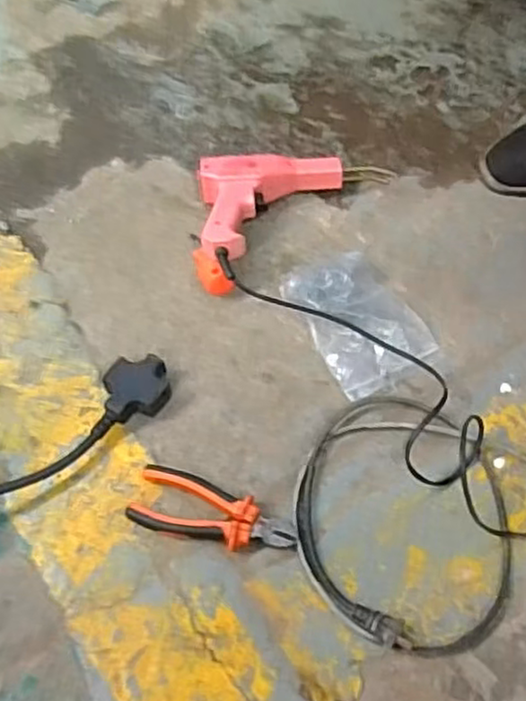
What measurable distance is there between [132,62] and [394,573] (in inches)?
30.40

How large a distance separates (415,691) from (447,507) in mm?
163

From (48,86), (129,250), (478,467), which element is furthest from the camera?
(48,86)

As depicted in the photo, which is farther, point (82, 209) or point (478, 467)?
point (82, 209)

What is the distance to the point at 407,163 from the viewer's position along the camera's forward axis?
35.05 inches

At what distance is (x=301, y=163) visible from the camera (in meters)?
0.836

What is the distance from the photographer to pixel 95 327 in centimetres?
77.9

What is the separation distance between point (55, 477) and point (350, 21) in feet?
2.565

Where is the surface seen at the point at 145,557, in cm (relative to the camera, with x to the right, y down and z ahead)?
(-10.5, 18.8, 63.8)

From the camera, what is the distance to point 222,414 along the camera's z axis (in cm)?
71.3

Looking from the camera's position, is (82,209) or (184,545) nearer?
(184,545)

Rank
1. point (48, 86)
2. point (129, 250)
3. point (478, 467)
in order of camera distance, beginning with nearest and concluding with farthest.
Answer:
1. point (478, 467)
2. point (129, 250)
3. point (48, 86)

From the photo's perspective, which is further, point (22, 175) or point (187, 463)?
point (22, 175)

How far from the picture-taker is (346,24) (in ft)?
3.405

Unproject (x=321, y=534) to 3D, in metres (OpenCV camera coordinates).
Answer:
(0.054, 0.169, 0.635)

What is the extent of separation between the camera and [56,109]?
3.118 feet

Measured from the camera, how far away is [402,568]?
616 mm

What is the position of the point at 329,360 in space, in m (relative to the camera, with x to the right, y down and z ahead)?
(0.071, 0.011, 0.732)

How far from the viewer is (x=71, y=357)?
2.489ft

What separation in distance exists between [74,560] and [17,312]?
0.287 m

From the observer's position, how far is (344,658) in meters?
0.584

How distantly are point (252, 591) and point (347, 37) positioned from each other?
31.24 inches

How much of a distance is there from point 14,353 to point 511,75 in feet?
2.459
